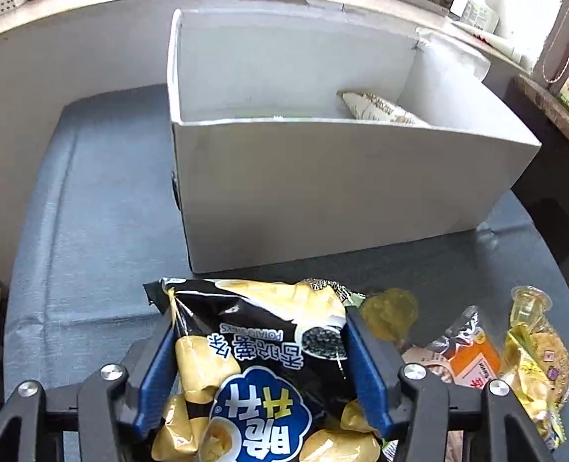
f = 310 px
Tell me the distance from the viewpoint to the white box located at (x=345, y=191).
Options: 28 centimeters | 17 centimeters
17 centimeters
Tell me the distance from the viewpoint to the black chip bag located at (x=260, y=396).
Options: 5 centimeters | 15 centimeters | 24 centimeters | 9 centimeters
9 centimeters
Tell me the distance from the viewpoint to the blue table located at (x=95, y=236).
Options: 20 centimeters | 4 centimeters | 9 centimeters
20 centimeters
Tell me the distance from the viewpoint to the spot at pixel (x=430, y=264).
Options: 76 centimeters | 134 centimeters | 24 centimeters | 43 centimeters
24 centimeters
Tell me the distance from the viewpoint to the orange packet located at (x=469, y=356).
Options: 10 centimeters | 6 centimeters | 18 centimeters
18 centimeters
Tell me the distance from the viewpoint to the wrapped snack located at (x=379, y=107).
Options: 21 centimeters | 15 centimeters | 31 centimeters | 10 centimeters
31 centimeters
